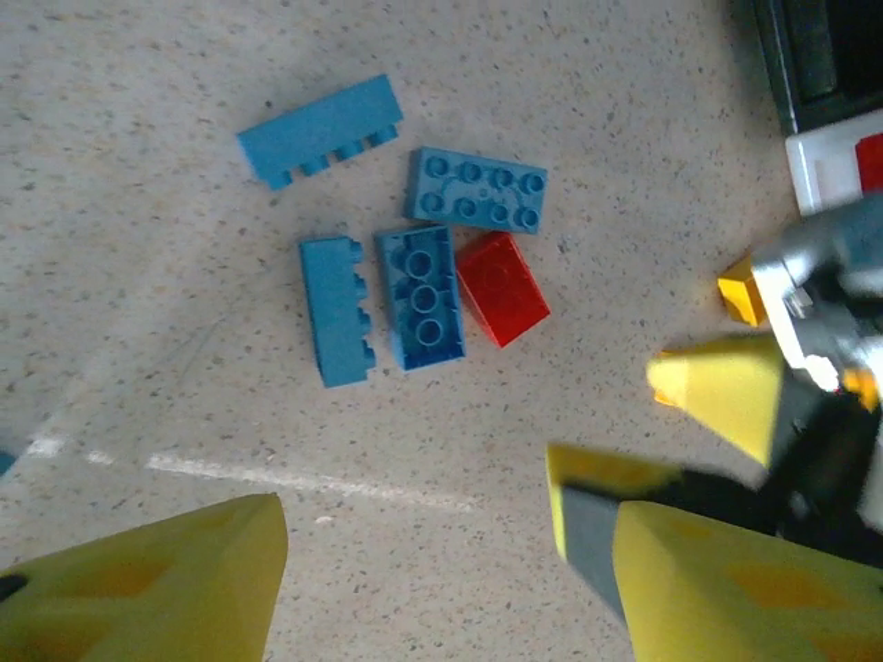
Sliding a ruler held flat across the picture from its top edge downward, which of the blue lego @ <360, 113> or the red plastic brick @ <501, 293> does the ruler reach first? the blue lego
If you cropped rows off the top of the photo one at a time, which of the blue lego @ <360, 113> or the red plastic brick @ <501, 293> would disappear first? the blue lego
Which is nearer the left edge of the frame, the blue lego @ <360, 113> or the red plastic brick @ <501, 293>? the blue lego
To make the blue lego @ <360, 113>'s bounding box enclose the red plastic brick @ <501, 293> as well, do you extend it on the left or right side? right
